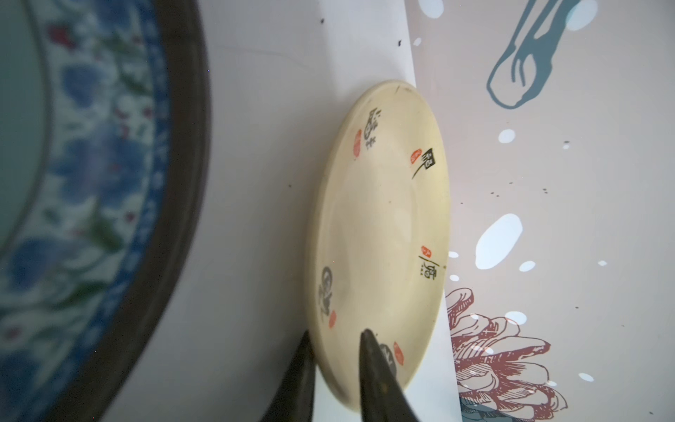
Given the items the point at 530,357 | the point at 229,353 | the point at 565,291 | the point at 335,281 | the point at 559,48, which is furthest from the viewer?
the point at 530,357

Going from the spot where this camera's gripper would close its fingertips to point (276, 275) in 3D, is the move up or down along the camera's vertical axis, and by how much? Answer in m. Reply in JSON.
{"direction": "up", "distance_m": 0.028}

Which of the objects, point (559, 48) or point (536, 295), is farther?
point (536, 295)

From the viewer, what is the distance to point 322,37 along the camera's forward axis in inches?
3.79

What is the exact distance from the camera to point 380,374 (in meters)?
0.07

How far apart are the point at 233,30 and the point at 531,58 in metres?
0.17

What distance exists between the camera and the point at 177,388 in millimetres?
61

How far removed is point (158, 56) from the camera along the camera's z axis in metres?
0.04

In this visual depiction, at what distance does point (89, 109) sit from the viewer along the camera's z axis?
41 mm

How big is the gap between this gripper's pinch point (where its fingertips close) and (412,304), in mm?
78

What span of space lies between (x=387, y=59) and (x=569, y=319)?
0.27 meters

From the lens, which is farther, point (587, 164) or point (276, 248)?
point (587, 164)

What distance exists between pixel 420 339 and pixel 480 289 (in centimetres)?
14.3

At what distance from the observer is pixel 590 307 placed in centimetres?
20.2

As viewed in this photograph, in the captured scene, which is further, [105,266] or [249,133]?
[249,133]

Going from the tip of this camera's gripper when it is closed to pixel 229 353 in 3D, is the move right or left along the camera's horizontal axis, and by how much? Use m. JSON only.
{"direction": "left", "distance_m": 0.032}

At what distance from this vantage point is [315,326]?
0.07m

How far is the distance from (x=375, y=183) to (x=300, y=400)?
8.6 cm

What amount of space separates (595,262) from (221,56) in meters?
0.27

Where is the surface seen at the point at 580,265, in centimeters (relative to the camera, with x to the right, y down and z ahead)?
(19.7, 4.5, 19.0)

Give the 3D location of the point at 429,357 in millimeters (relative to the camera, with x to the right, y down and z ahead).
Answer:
(88, 133, 223)

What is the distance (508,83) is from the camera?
0.516ft

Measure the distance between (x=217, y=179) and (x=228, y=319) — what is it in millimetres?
39

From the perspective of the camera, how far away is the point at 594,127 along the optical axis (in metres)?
0.15

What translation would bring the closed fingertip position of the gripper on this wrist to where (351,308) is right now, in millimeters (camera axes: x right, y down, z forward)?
(7, -8, 11)

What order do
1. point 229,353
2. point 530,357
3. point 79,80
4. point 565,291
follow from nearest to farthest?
point 79,80, point 229,353, point 565,291, point 530,357

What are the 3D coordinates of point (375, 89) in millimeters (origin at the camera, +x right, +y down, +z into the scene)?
(15, -42, 92)
